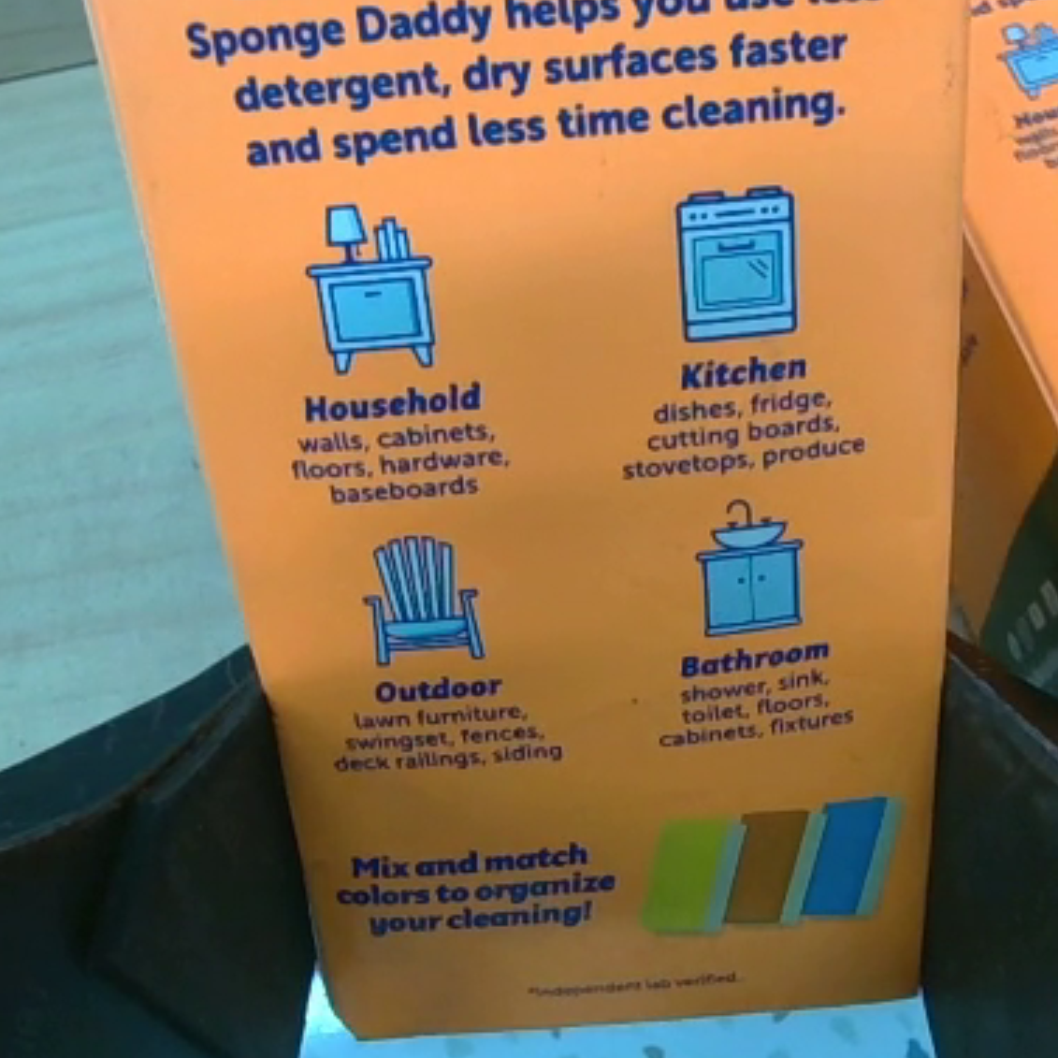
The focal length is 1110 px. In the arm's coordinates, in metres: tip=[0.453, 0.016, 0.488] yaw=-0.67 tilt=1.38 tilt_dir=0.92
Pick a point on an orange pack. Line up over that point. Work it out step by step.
Orange pack: pixel (537, 124)
Where the gripper would land: (615, 627)
Error right in the image ≈ 0.004 m
Error up in the image ≈ 0.014 m
Image right, in the arm's axes = (cos(yaw), sin(yaw)) = (cos(-0.67), sin(-0.67)) = (0.784, -0.621)
Image up, in the arm's axes = (-sin(yaw), cos(yaw)) = (0.621, 0.784)
Move = error right × image right + error up × image up = 0.004 × (0.784, -0.621) + 0.014 × (0.621, 0.784) = (0.012, 0.008) m
New position = tip + move = (0.453, 0.016) + (0.012, 0.008) = (0.465, 0.024) m
Length of the move = √(0.012² + 0.008²) = 0.014 m
Lined up already (within 0.02 m)? 0.014 < 0.02, so yes
